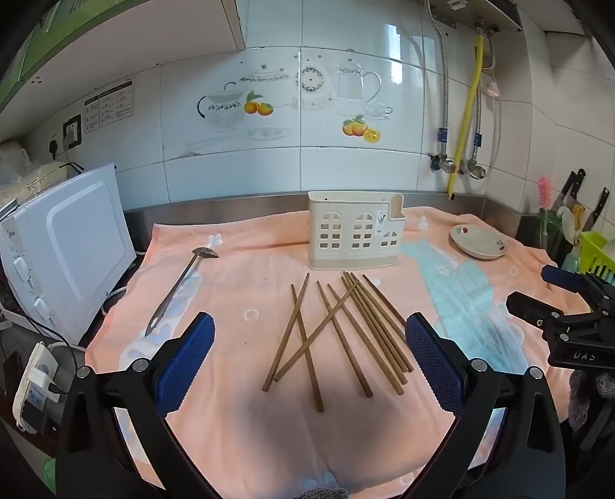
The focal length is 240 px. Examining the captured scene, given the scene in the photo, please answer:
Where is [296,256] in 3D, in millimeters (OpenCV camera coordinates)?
(-28, 19, 510)

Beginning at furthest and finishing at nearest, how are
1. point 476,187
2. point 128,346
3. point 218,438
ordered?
point 476,187
point 128,346
point 218,438

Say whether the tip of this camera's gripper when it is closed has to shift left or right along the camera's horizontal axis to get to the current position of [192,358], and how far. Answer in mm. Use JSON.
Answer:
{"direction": "left", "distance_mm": 48}

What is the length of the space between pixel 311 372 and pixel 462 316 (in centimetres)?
27.4

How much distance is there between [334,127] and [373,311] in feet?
1.341

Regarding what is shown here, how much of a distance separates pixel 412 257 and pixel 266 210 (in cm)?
35.8

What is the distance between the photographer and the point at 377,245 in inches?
17.90

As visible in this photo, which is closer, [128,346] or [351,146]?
[128,346]

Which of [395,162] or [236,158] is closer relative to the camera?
[236,158]

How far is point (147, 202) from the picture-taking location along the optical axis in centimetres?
49.0

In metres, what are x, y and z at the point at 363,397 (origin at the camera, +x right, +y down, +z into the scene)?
(0.062, 0.175, 0.232)

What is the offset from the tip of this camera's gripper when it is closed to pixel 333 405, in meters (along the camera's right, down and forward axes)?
(0.027, 0.144, 0.094)

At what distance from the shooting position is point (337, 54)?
0.407 m

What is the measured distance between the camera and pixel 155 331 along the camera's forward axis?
0.296 meters

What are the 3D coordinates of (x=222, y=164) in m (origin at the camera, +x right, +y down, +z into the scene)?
(-0.201, -0.192, 0.493)

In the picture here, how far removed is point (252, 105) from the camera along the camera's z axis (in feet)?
1.445

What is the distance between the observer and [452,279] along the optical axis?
1.419 ft

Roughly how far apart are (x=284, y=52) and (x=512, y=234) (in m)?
0.811

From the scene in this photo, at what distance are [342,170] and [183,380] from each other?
1.815 ft

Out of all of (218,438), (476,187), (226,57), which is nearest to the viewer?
(218,438)

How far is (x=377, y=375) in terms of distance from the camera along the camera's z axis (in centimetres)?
25.8

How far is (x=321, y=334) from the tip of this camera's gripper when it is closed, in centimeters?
21.3

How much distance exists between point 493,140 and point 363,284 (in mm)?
694

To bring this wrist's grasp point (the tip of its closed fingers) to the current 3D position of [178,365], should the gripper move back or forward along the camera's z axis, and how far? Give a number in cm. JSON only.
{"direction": "back", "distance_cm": 6.1}

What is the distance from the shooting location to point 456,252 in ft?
1.761

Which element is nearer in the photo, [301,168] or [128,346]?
[128,346]

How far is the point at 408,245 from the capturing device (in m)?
0.566
